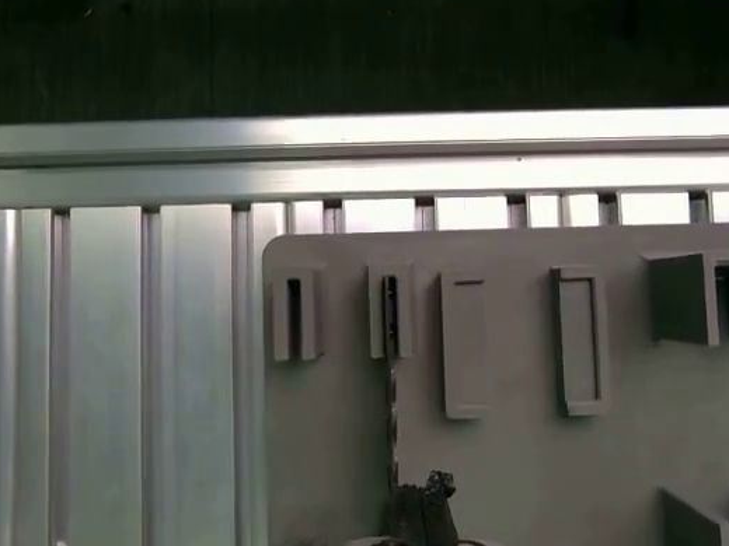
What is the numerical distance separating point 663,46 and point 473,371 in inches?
43.00

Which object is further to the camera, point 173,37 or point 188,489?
point 173,37

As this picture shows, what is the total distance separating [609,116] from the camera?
0.237 metres

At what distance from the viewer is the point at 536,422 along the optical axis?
228 mm

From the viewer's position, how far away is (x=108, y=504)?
0.776 feet

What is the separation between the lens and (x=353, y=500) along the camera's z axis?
0.229 metres

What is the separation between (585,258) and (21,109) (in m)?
1.173

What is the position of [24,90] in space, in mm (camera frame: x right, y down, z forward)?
(-659, -355, 1069)

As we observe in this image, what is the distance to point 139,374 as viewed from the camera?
23.7cm

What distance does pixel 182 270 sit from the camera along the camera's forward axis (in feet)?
0.782

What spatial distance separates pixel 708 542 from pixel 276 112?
986mm

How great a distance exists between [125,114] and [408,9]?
579mm

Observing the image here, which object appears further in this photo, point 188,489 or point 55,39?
point 55,39

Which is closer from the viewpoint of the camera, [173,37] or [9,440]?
[9,440]

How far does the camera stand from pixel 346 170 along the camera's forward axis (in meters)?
0.240

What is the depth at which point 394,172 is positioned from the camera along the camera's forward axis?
0.240m

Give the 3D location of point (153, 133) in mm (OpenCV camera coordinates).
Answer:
(-91, -60, 238)

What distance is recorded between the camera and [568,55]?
104.3 cm

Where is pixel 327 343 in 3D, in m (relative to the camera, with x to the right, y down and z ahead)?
(-0.015, 0.029, 0.231)

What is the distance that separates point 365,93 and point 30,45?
65.8 centimetres

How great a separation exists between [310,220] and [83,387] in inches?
4.72
